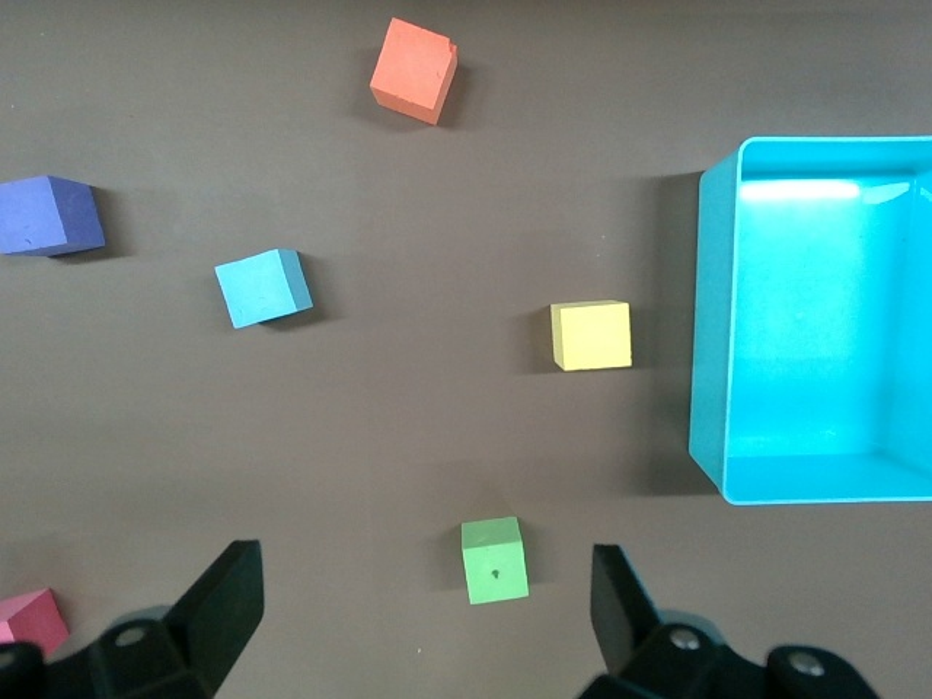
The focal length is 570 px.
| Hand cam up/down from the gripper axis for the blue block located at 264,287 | up |
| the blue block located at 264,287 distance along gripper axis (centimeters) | 36.3 |
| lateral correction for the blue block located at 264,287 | left |
